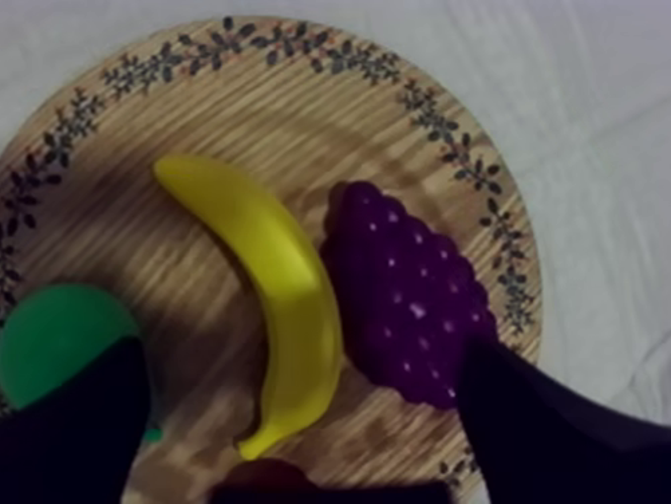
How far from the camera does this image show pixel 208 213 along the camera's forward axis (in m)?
0.240

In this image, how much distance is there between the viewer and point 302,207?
0.878 ft

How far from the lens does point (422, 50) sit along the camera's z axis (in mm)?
293

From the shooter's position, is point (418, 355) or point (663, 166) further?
point (663, 166)

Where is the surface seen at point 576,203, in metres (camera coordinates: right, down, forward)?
(0.162, -0.033, 0.320)

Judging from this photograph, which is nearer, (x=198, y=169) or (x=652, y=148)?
(x=198, y=169)

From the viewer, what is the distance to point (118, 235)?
0.795 feet

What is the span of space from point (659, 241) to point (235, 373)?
1.055 feet

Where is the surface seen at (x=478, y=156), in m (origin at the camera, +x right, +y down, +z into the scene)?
(0.085, -0.056, 0.295)

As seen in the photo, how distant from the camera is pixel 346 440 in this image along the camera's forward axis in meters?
0.277

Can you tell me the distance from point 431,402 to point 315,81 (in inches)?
7.10

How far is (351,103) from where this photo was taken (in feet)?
0.901

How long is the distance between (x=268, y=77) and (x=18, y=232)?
6.06 inches

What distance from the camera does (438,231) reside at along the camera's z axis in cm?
28.4

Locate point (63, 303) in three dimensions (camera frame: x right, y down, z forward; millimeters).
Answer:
(-117, 22, 200)

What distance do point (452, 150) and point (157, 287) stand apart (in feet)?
0.587

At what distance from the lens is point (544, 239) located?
311mm

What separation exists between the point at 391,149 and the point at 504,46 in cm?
11.8

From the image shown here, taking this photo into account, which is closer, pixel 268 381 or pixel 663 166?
pixel 268 381

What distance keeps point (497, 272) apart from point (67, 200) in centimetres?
24.0

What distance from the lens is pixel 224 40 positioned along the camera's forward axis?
0.256 metres
